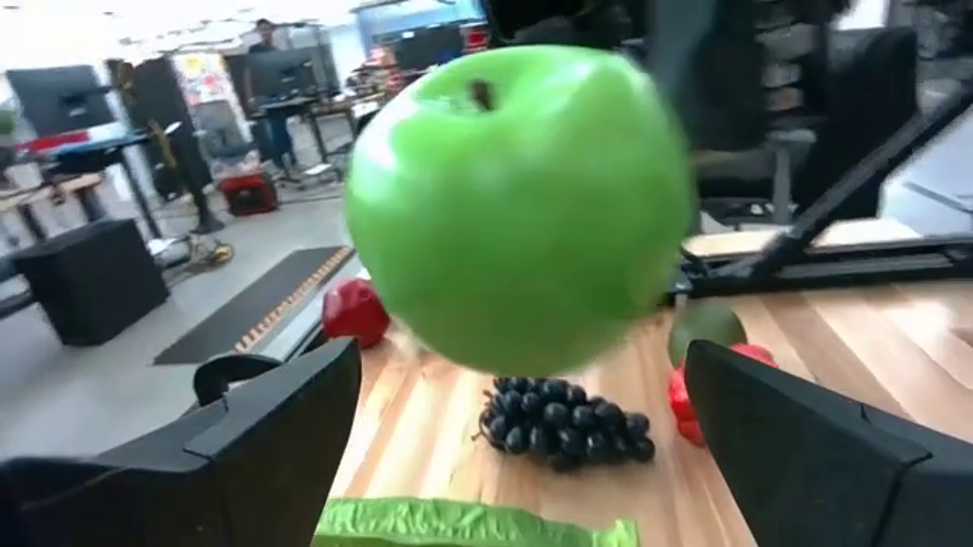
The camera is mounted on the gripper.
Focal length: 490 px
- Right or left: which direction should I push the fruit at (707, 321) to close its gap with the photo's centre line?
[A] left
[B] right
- A
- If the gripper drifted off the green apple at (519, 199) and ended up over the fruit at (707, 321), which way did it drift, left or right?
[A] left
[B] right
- B
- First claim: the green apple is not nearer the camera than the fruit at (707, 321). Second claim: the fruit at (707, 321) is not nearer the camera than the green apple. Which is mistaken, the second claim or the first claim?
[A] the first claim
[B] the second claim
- A
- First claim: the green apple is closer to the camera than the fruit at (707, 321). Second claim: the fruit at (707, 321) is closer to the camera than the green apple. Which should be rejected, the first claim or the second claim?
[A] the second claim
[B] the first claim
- A
